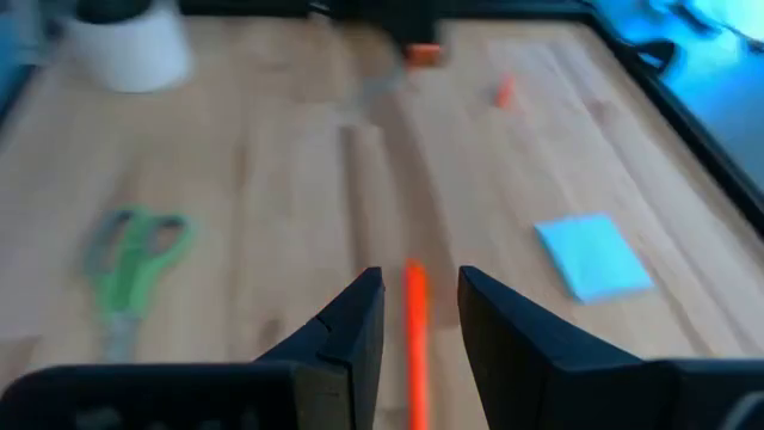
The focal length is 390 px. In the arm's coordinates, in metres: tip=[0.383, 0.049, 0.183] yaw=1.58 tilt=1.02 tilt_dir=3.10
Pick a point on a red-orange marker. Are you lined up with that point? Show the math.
Red-orange marker: pixel (416, 323)
Where the gripper would land if it went straight down: (384, 416)
Error right in the picture ≈ 0.023 m
Error up in the picture ≈ 0.064 m
Picture right, in the arm's axes = (cos(yaw), sin(yaw)) = (cos(1.58), sin(1.58)) = (-0.009, 1.000)
Picture up, in the arm's axes = (-sin(yaw), cos(yaw)) = (-1.000, -0.009)
Move = error right × picture right + error up × picture up = 0.023 × (-0.009, 1.000) + 0.064 × (-1.000, -0.009) = (-0.064, 0.022) m
New position = tip + move = (0.383, 0.049) + (-0.064, 0.022) = (0.319, 0.071) m
Distance to move = √((-0.064)² + 0.022²) = 0.068 m
Lined up (within 0.02 m)? 0.068 ≥ 0.02, so no
